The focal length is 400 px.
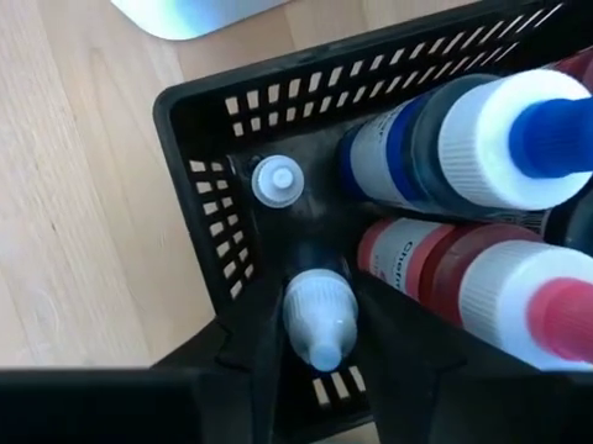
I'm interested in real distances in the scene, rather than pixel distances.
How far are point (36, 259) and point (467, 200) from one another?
0.163 meters

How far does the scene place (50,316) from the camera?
163 millimetres

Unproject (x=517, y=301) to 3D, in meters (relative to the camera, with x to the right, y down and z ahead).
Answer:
(0.043, 0.016, 0.080)

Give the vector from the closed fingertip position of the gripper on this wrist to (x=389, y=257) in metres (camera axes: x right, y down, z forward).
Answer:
(0.023, -0.006, 0.020)

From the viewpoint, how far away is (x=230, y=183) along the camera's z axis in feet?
0.524

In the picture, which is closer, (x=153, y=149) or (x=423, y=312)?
(x=423, y=312)

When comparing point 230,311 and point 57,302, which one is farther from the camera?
point 57,302

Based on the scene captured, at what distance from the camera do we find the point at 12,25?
0.153 metres

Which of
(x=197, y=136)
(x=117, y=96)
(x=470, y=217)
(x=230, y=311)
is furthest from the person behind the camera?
(x=117, y=96)

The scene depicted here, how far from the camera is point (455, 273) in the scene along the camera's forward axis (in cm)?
9.5

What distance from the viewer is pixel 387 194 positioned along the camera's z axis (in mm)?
124

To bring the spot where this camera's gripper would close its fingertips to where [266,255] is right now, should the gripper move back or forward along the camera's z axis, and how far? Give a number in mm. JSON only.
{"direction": "forward", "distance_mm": 62}

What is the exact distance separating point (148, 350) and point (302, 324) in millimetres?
110

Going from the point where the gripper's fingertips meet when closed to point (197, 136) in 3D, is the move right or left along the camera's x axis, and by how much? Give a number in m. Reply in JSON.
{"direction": "left", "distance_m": 0.039}

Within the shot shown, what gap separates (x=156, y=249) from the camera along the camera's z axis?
6.55 inches

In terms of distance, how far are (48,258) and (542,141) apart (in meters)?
0.174

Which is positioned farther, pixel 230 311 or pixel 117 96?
pixel 117 96

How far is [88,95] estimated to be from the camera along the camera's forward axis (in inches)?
6.24

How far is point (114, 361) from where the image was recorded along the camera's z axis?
168 millimetres

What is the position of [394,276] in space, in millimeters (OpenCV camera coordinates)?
(30, 17, 124)

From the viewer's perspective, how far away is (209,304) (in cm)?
17.1

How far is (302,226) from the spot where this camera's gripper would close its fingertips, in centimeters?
6.4

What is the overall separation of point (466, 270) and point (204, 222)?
0.071 meters

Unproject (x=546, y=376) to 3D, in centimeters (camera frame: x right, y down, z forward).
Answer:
(2.5, 1.6, 4.1)

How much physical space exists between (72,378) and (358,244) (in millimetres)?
147

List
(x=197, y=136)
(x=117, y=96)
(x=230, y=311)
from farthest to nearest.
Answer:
(x=117, y=96)
(x=197, y=136)
(x=230, y=311)
